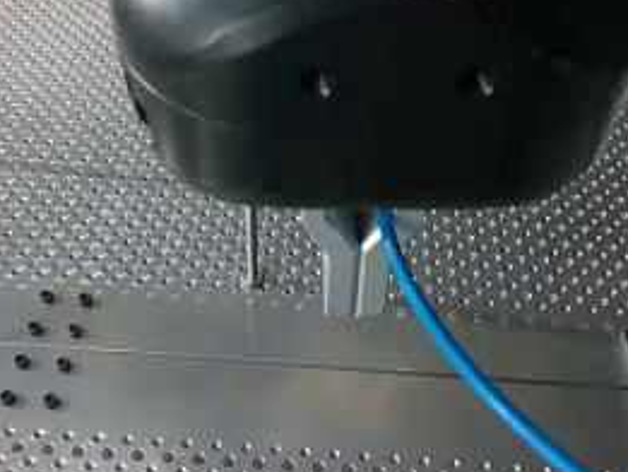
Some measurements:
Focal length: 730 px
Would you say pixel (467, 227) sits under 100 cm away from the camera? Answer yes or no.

yes

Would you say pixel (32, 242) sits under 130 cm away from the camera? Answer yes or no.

yes

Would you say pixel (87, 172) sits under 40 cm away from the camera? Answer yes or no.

no

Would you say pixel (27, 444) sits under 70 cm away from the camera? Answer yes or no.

yes

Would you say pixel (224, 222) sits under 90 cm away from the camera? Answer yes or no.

yes

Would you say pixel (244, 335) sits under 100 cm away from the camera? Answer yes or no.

yes

